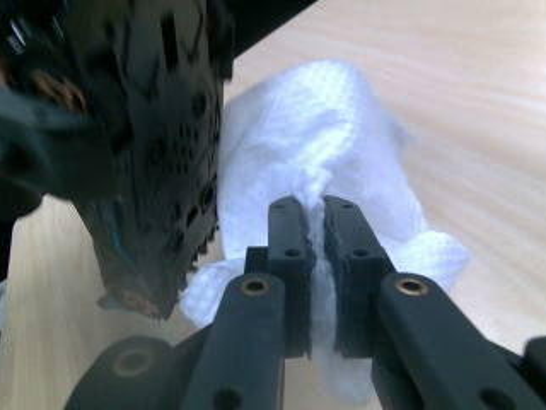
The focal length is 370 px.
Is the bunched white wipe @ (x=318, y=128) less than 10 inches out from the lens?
Yes.
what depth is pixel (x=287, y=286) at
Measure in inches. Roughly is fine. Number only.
3
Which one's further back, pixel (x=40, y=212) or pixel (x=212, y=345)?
pixel (x=40, y=212)
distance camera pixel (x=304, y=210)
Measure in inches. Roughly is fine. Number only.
4
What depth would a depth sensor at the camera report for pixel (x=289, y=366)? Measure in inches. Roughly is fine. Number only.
7
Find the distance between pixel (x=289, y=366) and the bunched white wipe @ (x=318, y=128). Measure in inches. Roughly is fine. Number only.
4
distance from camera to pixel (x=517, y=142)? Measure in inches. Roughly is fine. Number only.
8
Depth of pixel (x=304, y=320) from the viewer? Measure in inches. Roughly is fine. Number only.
3
